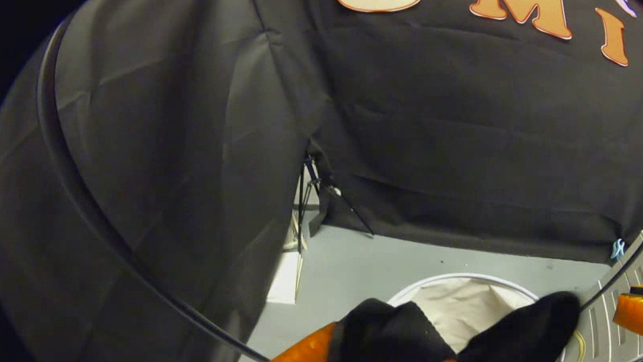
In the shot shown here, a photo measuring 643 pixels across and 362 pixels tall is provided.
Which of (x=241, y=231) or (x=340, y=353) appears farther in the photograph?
(x=241, y=231)

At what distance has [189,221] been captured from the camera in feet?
1.909

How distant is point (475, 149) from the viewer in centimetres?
71.6

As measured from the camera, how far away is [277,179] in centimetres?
87.4

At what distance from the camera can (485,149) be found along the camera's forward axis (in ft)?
2.293

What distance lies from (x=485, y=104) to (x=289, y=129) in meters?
0.665

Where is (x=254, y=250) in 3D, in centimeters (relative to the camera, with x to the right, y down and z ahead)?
(-23.1, 25.7, 80.1)

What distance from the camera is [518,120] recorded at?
1.930 feet

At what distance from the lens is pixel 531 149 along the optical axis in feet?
2.019

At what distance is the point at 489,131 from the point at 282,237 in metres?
0.833

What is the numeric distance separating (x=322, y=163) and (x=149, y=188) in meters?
0.607

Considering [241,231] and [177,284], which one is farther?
[241,231]

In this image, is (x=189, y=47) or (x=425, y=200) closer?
(x=189, y=47)

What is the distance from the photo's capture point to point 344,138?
0.900 meters

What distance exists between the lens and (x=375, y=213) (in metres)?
1.051

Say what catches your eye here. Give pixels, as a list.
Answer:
- white-lined hamper (463,296)
- black garment (407,344)

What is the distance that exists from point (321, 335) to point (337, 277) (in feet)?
3.027

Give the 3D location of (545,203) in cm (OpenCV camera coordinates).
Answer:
(81.3, 6.7, 66.5)
